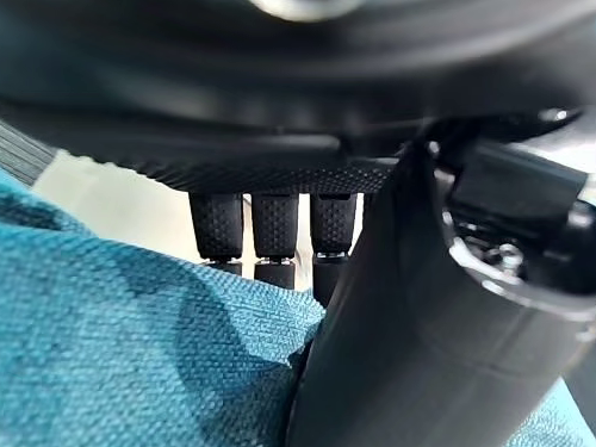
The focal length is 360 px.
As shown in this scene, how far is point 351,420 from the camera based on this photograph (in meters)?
0.07

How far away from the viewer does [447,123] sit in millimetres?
61

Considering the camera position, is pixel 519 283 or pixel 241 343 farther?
pixel 241 343

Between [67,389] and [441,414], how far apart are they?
7.1 cm

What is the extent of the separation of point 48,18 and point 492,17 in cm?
5.6

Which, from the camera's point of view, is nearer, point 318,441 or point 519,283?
point 519,283

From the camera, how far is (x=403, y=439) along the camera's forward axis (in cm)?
6.7

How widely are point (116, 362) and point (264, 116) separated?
0.197 ft

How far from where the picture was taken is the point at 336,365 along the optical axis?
0.07 m

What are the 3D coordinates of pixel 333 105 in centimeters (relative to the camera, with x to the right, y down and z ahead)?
(0.5, -1.8, 5.5)

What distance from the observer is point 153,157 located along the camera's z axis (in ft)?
0.23

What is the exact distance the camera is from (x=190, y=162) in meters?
0.07

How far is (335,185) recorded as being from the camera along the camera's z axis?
0.302ft

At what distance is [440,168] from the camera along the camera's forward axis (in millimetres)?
64

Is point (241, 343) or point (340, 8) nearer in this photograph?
point (340, 8)

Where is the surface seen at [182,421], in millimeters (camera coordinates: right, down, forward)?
(-24, 42, 76)

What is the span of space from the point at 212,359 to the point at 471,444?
54mm

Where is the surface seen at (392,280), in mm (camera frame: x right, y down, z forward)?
(17, 10, 62)

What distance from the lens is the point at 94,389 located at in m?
0.07

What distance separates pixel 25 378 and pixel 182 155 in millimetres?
52

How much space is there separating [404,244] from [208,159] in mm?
40
